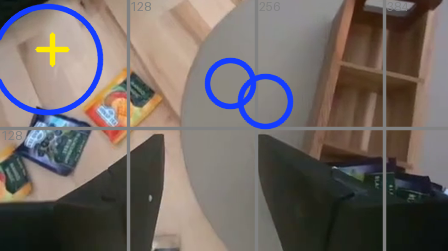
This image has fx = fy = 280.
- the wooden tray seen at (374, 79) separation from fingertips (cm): 22.6
